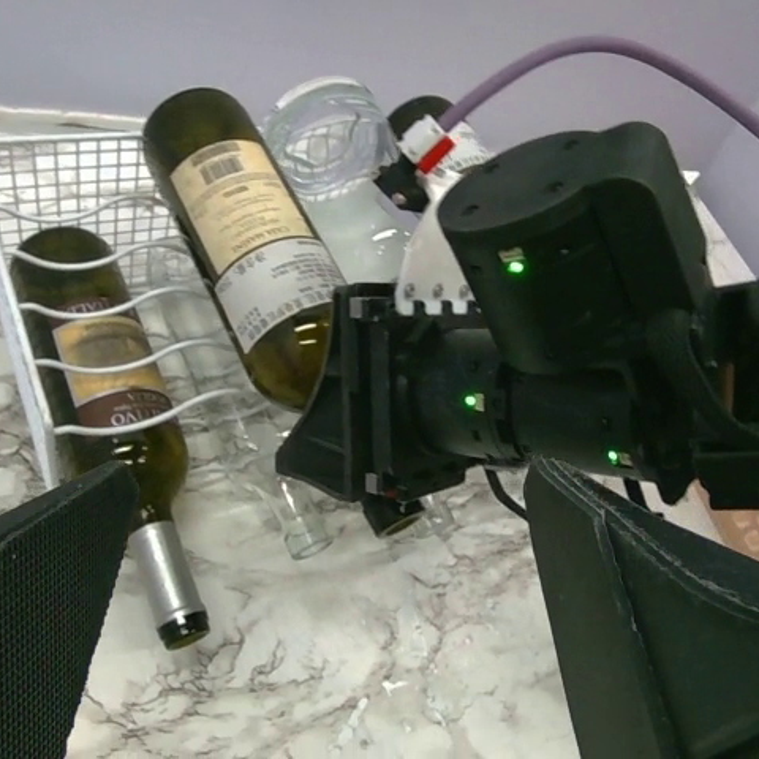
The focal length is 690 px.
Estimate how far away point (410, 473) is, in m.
0.31
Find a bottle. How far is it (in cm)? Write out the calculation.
Location: (269, 269)
Edge pixels: (199, 271), (308, 219)
Size in the image = √((308 − 199)² + (271 − 219)²) = 121 px
Actual size ≈ 7.0 cm
Depth = focal length × actual size / size in the image = 690 × 7.0 / 121 = 39.9 cm
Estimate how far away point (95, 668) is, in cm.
40.1
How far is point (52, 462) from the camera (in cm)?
35.1
